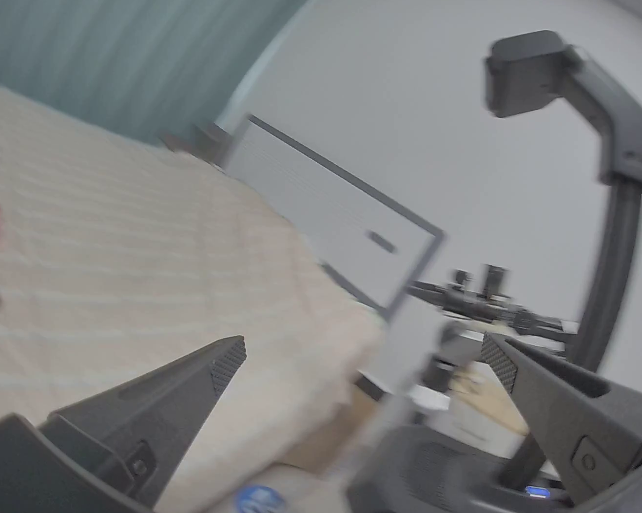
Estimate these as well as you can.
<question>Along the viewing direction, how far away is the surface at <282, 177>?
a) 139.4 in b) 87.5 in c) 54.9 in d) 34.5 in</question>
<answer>c</answer>
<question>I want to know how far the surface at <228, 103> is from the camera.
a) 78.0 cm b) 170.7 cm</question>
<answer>b</answer>
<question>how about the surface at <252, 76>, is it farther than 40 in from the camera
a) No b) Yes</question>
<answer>b</answer>
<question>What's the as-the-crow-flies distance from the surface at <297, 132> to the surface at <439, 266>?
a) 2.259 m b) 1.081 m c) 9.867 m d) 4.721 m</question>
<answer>b</answer>
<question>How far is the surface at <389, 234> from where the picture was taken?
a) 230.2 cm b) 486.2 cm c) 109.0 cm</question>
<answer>c</answer>
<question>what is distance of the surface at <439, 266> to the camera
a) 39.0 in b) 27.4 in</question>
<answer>a</answer>
